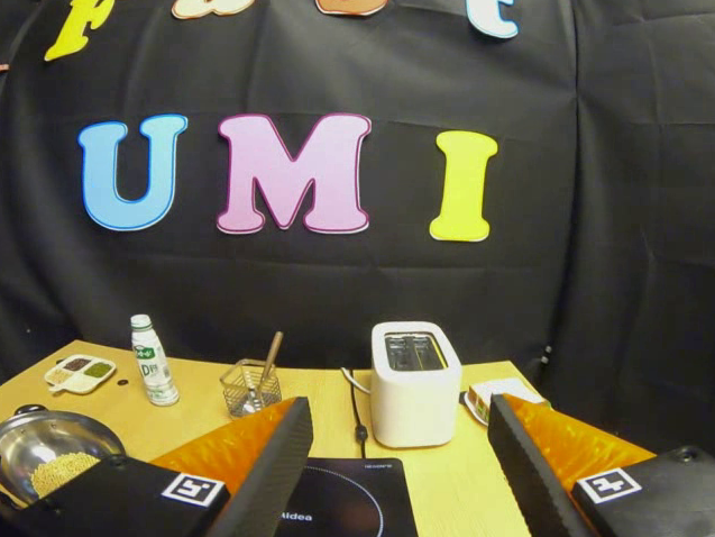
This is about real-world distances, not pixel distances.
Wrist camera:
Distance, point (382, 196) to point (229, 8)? 31.5 in
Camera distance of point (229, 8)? 28.5 in
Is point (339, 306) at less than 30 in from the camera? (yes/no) no
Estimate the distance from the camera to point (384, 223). 37.2 in
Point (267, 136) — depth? 33.0 in
